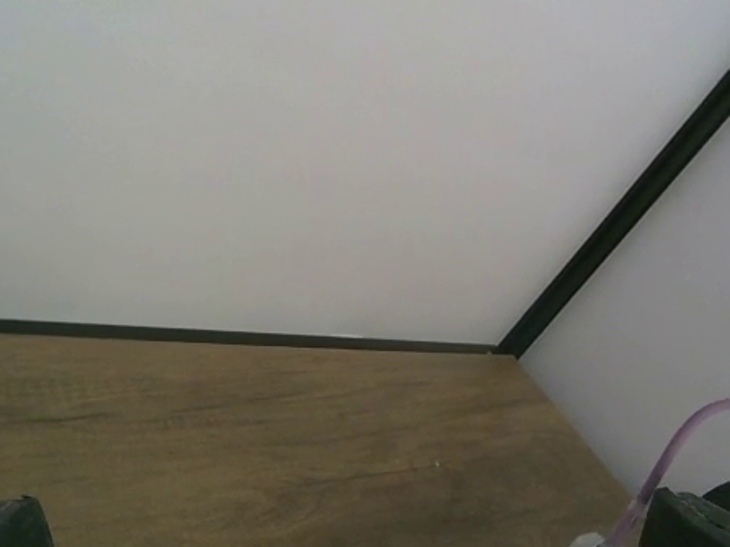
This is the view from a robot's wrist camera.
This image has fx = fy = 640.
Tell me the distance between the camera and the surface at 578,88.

27.8 in.

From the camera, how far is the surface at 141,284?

23.1 in.

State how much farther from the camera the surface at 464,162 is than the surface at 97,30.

10.5 in.

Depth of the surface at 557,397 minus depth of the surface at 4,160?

20.0 in.

